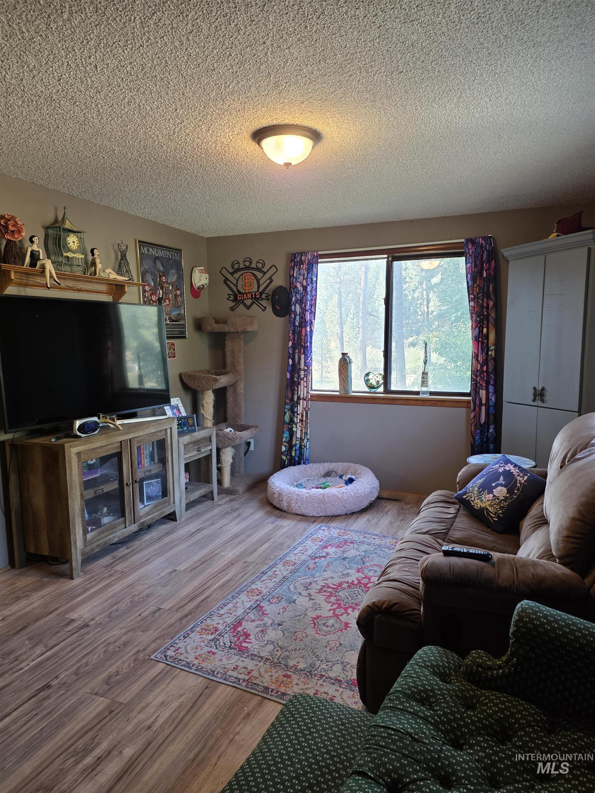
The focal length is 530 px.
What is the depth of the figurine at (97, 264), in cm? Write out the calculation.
Edge pixels: (87, 274), (129, 279)
True size ≈ 30.7 cm
Size in the image = √((129 − 87)² + (279 − 274)²) = 42 px
Distance = focal length × true size / size in the image = 530 × 30.7 / 42 = 387.4 cm
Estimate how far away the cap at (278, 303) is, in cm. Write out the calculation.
Edge pixels: (279, 285), (280, 317)
True size ≈ 29.6 cm
Size in the image = √((280 − 279)² + (317 − 285)²) = 32 px
Distance = focal length × true size / size in the image = 530 × 29.6 / 32 = 490.2 cm
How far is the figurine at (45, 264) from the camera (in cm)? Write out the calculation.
Edge pixels: (32, 235), (58, 285)
True size ≈ 33.8 cm
Size in the image = √((58 − 32)² + (285 − 235)²) = 56 px
Distance = focal length × true size / size in the image = 530 × 33.8 / 56 = 319.9 cm
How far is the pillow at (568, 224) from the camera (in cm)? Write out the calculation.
Edge pixels: (554, 231), (581, 220)
True size ≈ 19.2 cm
Size in the image = √((581 − 554)² + (231 − 220)²) = 29 px
Distance = focal length × true size / size in the image = 530 × 19.2 / 29 = 350.9 cm
